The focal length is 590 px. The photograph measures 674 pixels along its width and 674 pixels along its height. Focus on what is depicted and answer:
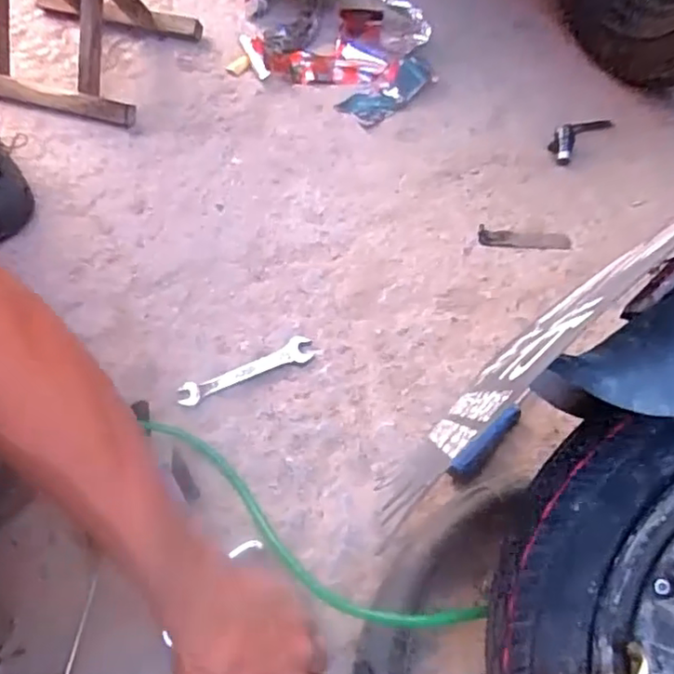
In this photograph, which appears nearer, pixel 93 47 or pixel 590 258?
pixel 590 258

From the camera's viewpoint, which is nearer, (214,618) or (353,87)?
(214,618)

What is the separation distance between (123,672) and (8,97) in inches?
33.41

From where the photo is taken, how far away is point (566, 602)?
0.291 metres

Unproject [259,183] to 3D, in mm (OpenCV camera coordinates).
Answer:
(-107, -201, 815)

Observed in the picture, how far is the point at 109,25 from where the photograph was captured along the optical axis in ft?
3.352

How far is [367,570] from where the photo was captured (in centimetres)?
51.3

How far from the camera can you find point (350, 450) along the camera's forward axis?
0.584 metres

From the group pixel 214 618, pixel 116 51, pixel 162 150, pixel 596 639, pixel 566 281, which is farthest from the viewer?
pixel 116 51

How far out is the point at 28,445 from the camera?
0.960 ft

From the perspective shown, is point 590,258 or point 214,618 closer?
point 214,618

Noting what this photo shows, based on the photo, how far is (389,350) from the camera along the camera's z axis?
0.657 meters

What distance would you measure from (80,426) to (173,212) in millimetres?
524

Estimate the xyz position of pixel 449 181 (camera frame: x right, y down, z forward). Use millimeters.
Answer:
(143, -197, 814)

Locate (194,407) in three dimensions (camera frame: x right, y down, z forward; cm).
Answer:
(-15.2, 7.6, 60.8)

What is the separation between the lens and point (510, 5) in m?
1.026

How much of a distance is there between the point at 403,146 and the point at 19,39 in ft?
2.297

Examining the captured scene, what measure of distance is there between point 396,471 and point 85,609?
31.2 centimetres

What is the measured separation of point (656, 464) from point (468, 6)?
910 mm

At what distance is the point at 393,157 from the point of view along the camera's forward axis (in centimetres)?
83.7

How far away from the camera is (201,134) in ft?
2.895

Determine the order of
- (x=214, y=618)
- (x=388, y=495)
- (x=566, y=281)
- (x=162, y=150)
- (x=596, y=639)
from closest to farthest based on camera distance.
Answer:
(x=596, y=639) → (x=214, y=618) → (x=388, y=495) → (x=566, y=281) → (x=162, y=150)

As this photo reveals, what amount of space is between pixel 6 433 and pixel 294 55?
2.747 feet
